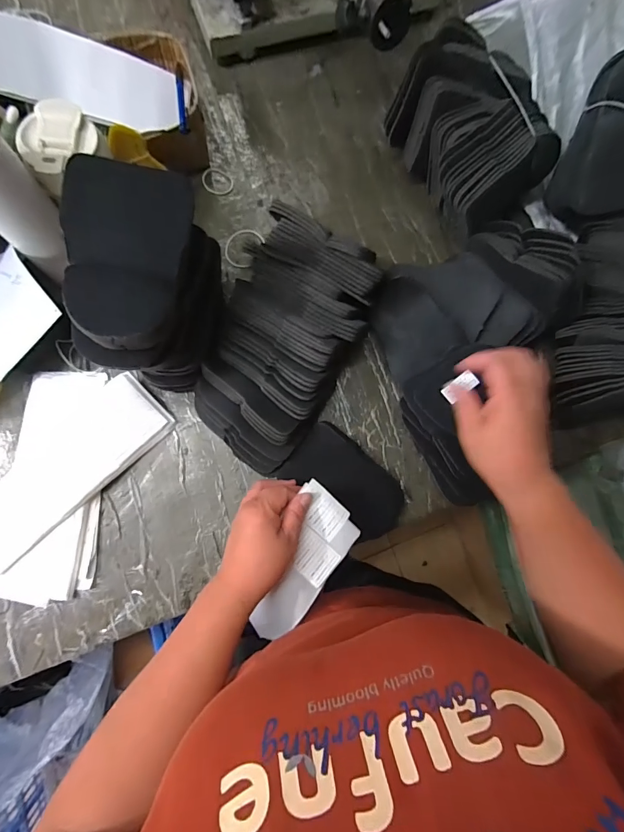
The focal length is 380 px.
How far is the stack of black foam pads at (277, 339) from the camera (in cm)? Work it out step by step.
Edge pixels: (338, 236), (235, 455)
Real span ≈ 30.3 cm
Span in pixels = sqrt((338 - 235)^2 + (455 - 236)^2) = 242 px
Distance = focal length * real span / span in pixels = 380 * 30.3 / 242 = 47.6 cm
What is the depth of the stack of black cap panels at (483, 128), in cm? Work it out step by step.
Edge pixels: (414, 53), (526, 195)
Real span ≈ 25.0 cm
Span in pixels = sqrt((526 - 414)^2 + (195 - 53)^2) = 181 px
Distance = focal length * real span / span in pixels = 380 * 25.0 / 181 = 52.5 cm
